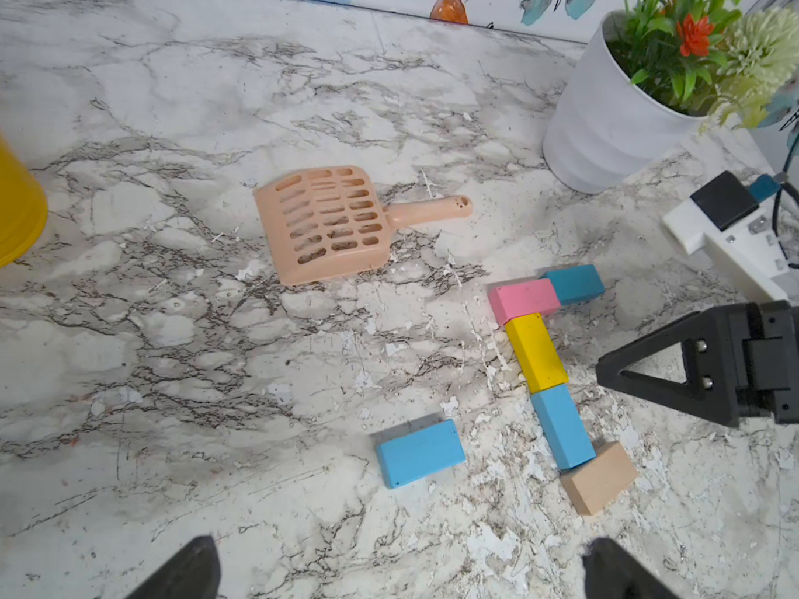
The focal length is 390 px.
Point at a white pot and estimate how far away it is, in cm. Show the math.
Location: (613, 127)
Endpoints: (573, 73), (644, 166)
Apparent span = sqrt((644 - 573)^2 + (166 - 73)^2) = 117 px
Actual span ≈ 11.0 cm
Depth = focal length * actual span / apparent span = 390 * 11.0 / 117 = 36.7 cm
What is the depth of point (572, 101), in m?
0.388
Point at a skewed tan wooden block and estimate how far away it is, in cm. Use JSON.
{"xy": [605, 475], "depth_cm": 30.3}
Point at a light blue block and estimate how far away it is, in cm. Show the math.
Location: (426, 451)
Endpoints: (381, 468), (459, 440)
Apparent span = sqrt((459 - 381)^2 + (468 - 440)^2) = 83 px
Actual span ≈ 5.9 cm
Depth = focal length * actual span / apparent span = 390 * 5.9 / 83 = 27.7 cm
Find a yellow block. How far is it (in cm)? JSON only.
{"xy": [528, 334], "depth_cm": 32.8}
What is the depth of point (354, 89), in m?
0.400
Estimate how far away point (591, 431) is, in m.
0.331
